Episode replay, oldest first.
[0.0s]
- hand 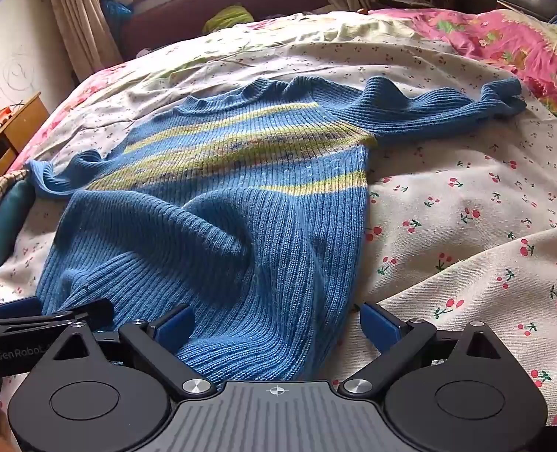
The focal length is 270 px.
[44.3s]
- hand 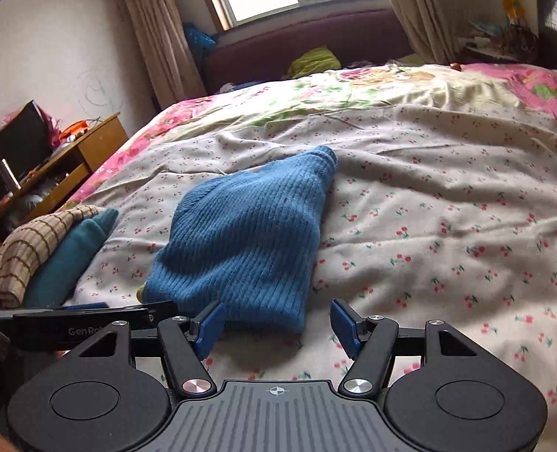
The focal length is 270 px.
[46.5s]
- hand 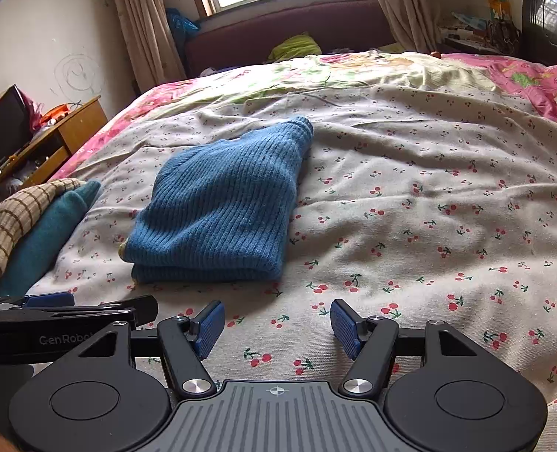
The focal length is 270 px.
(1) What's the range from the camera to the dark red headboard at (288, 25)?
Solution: Somewhere near 1680 mm.
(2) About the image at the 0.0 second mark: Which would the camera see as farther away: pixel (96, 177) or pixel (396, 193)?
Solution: That's pixel (96, 177).
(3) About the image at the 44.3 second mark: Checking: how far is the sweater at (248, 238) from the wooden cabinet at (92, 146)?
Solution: That's roughly 1471 mm.
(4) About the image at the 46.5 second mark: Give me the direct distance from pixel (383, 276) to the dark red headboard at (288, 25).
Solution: roughly 2156 mm
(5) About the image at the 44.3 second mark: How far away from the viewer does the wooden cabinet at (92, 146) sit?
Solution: The camera is 1227 mm from the wooden cabinet at (92, 146).
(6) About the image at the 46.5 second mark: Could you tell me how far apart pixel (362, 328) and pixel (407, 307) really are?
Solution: Somewhere around 100 mm.
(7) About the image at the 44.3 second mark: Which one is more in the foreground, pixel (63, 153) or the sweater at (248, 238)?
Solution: The sweater at (248, 238) is closer to the camera.
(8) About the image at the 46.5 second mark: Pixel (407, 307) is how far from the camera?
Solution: Estimated at 170 mm.
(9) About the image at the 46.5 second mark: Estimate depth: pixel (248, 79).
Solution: About 887 mm.
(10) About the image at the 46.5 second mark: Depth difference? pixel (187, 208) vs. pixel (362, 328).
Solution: By about 175 mm.
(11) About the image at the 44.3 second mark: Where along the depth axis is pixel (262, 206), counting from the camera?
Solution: I'd say 260 mm.
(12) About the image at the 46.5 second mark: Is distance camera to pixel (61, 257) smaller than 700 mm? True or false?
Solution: True.
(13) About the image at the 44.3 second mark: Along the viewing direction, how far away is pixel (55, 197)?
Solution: The depth is 1013 mm.
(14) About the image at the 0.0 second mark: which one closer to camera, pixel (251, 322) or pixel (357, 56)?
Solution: Pretty sure it's pixel (251, 322).
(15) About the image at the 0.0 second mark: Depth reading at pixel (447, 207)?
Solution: The depth is 174 mm.
